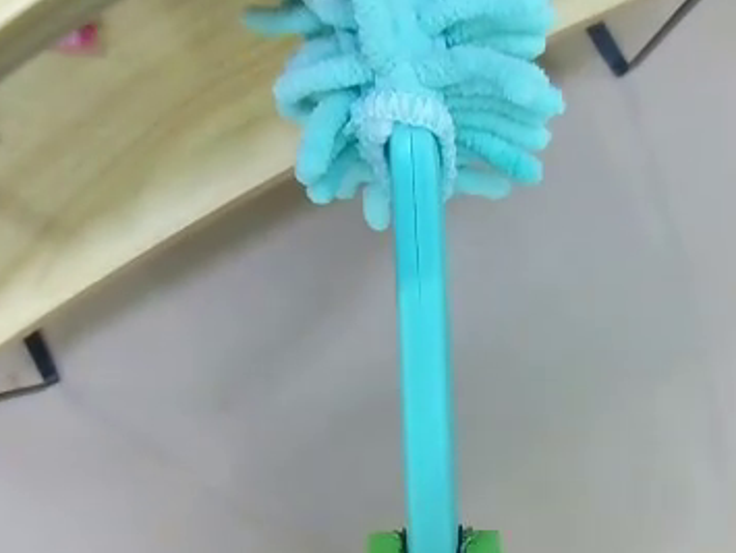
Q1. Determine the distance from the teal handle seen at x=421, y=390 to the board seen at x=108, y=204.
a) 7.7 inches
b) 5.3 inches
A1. a

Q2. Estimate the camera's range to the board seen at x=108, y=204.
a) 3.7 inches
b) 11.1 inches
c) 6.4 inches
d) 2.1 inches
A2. b

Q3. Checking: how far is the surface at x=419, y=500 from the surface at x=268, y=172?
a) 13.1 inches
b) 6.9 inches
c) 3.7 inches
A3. b

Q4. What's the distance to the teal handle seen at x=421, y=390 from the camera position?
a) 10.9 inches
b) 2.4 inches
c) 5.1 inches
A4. c

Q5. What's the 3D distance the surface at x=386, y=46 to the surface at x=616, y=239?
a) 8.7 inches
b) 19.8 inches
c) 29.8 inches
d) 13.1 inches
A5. d

